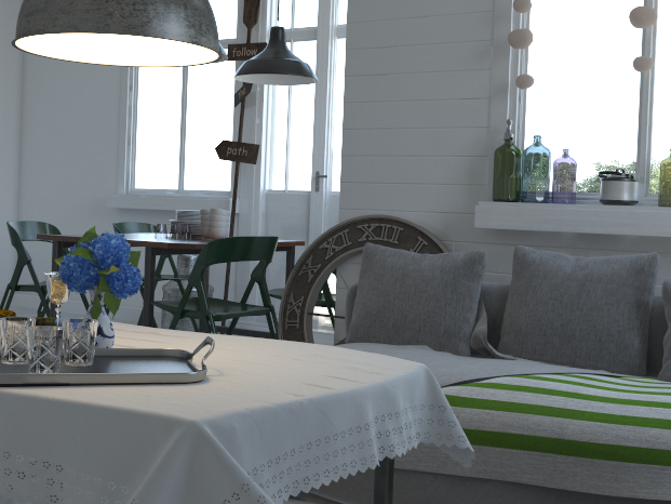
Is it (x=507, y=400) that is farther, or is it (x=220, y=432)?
(x=507, y=400)

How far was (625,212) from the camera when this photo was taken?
14.6 feet

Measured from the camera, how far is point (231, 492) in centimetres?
199

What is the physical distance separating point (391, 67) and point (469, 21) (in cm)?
49

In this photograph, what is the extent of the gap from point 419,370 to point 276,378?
1.70ft

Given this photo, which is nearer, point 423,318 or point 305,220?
point 423,318

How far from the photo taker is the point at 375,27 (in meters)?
5.25

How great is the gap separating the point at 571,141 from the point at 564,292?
951mm

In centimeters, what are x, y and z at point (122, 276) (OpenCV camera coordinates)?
(-60, 7, 266)

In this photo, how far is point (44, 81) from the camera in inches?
385

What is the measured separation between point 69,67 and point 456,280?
6.45m

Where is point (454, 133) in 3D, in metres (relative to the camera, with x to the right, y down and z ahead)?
(0.62, -0.62, 5.04)

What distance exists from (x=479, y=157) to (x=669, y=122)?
3.01 feet

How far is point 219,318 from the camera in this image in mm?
5215

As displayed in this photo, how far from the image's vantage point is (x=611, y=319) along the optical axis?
4088mm

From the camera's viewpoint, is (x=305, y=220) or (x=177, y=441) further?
(x=305, y=220)

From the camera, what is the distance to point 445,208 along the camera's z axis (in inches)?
200

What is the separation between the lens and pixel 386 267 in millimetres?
4591

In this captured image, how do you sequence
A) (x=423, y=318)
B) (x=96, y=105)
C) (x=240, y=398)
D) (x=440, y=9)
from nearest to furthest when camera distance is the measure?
1. (x=240, y=398)
2. (x=423, y=318)
3. (x=440, y=9)
4. (x=96, y=105)

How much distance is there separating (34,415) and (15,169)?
8.37 metres

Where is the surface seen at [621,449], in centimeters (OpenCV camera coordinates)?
(94, 65, 324)

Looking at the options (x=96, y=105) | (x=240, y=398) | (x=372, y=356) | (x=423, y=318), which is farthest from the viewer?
(x=96, y=105)

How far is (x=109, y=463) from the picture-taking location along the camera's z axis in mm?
2064
